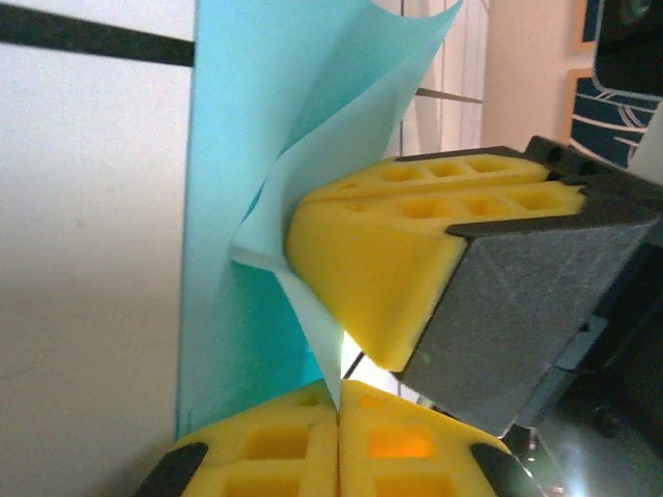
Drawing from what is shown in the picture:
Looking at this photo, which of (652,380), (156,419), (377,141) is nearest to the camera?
(156,419)

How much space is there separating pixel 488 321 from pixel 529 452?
32.4 centimetres

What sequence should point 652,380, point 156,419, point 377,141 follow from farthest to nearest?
point 377,141
point 652,380
point 156,419

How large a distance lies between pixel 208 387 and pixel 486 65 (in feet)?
1.958

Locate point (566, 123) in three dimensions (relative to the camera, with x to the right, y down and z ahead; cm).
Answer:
(31.5, -16.9, 54.1)

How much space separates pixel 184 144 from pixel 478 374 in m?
0.074

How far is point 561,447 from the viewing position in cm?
10.1

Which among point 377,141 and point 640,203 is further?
point 377,141

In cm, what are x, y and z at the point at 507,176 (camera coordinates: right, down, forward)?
(4.4, -1.8, 10.1)

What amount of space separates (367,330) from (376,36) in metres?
0.097

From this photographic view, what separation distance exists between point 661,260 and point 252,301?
0.291ft

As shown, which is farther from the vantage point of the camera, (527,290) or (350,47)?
(350,47)

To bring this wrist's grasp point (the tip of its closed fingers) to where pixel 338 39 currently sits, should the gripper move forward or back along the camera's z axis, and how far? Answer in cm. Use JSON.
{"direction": "forward", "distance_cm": 2.1}

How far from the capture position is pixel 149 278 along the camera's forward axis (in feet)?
0.206

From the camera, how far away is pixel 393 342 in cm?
8.4

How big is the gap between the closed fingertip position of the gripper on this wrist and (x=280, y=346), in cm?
1.9

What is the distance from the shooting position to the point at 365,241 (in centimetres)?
8.3

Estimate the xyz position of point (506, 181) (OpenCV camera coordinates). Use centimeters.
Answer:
(4.4, -1.7, 10.1)

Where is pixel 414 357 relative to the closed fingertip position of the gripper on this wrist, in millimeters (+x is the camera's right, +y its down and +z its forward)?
(16, -12, -9)

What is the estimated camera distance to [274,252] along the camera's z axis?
9.2 cm

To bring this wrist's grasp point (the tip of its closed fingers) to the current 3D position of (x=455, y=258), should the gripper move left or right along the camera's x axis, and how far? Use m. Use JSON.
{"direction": "right", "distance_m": 0.022}

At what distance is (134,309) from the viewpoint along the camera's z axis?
61 mm

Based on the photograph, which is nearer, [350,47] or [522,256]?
[522,256]

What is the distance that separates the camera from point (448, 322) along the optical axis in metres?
0.081

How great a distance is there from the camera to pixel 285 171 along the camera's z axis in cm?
9.3

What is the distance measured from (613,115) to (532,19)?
0.530ft

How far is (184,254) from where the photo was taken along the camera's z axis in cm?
6.9
